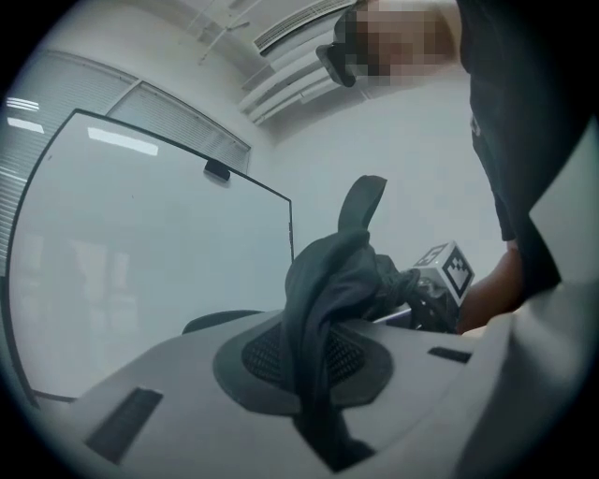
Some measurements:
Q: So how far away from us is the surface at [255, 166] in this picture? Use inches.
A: About 48.0 in.
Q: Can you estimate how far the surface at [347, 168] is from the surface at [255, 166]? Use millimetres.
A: About 836 mm.
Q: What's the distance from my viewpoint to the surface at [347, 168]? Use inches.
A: About 38.8 in.
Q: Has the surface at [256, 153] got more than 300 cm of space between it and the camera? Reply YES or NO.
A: NO.
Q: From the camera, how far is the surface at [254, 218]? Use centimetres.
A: About 68.1 cm.
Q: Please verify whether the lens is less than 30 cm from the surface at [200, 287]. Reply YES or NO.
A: NO.
